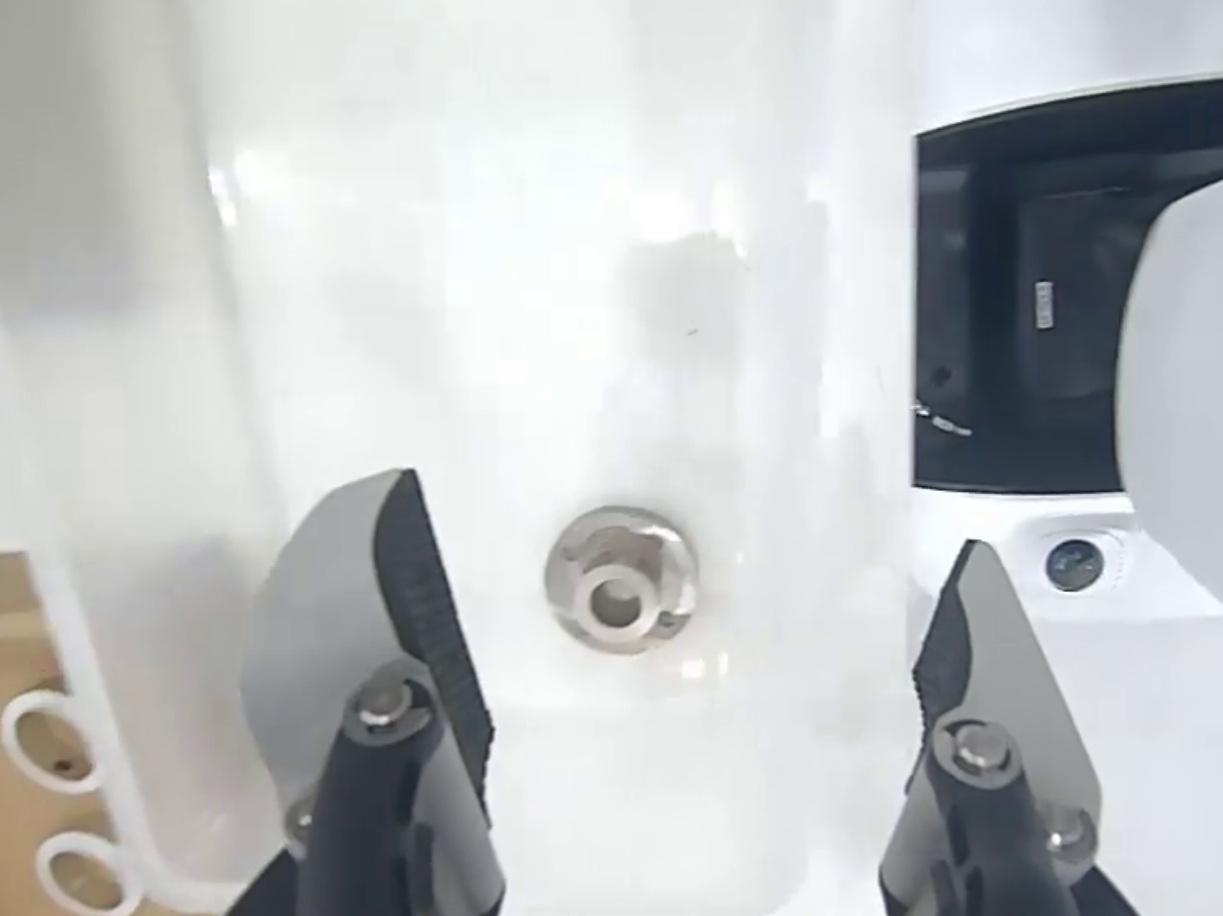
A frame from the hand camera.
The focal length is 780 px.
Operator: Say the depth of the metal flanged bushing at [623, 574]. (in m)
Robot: Roughly 0.280 m from the viewpoint.
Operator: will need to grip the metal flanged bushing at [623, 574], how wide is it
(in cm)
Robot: Around 5.5 cm across.
